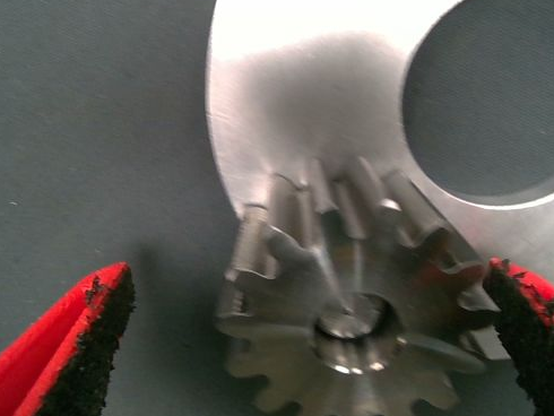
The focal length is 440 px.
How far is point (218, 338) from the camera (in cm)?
12.3
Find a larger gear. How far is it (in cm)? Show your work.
Location: (353, 294)
Edge pixels: (228, 270), (474, 328)
Span in pixels = sqrt((474 - 228)^2 + (328 - 270)^2) = 253 px
True span: about 4.5 cm
Depth = focal length * true span / span in pixels = 440 * 4.5 / 253 = 7.8 cm
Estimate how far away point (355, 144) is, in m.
0.099
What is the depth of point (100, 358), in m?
0.079
